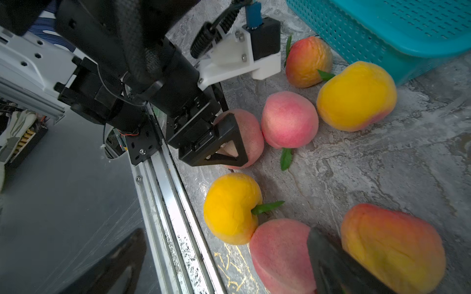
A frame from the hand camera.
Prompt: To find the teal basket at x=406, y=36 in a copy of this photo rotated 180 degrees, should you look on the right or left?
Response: left

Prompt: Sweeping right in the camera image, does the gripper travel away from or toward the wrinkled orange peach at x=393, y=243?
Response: toward

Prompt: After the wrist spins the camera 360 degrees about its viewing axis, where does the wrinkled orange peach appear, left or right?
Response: right

